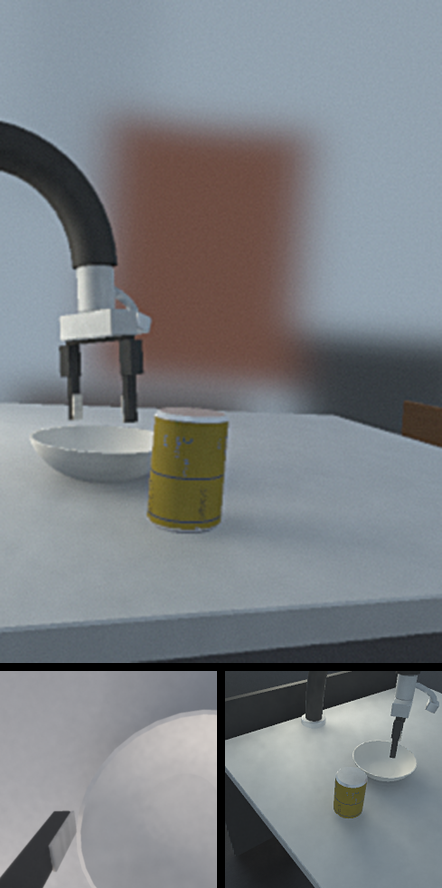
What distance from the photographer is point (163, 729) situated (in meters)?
0.143

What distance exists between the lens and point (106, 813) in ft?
0.585

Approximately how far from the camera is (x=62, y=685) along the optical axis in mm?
172

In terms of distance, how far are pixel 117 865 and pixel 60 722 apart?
0.132m

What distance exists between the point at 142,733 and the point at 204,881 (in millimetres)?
164

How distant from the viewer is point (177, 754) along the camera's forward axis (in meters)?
0.174

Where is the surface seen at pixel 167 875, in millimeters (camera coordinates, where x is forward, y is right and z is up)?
(203, 59, -95)

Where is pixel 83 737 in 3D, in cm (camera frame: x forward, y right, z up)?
(18.2, -2.0, 3.6)

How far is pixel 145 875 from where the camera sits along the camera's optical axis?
0.198 m

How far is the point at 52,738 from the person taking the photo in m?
0.183

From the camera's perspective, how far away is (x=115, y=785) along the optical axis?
0.171 m

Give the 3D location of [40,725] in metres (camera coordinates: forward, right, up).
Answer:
(0.181, -0.054, 0.044)

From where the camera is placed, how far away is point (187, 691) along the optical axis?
169 mm

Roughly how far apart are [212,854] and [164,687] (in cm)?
16.9

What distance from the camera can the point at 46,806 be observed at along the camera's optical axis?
0.655ft
